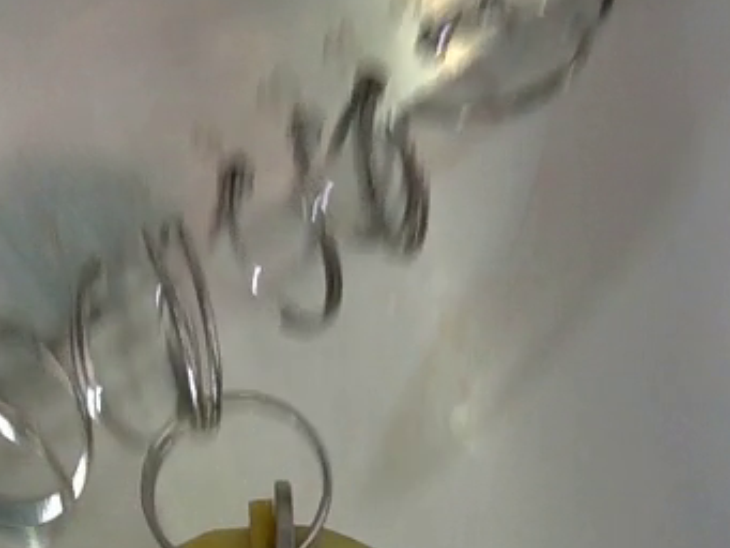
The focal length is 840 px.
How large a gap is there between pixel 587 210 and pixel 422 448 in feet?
0.141

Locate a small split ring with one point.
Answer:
[150,499]

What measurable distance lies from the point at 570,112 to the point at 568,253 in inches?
0.81

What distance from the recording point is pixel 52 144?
0.095m

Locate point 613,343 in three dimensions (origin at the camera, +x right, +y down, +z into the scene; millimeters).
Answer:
(38, 11, 135)

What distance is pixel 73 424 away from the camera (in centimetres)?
10.1

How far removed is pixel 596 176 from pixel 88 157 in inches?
2.93

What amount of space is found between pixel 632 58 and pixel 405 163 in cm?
4.1

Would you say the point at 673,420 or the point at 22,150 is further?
the point at 673,420

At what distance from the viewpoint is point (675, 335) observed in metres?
0.141

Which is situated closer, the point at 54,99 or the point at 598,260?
the point at 54,99

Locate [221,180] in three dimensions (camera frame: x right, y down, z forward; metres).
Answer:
(-0.018, -0.012, 0.105)

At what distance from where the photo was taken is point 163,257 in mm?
103

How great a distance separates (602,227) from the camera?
0.432ft

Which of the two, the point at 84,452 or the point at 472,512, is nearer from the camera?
the point at 84,452

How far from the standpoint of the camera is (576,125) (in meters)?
0.127

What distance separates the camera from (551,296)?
0.129 meters

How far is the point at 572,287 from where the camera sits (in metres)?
0.131
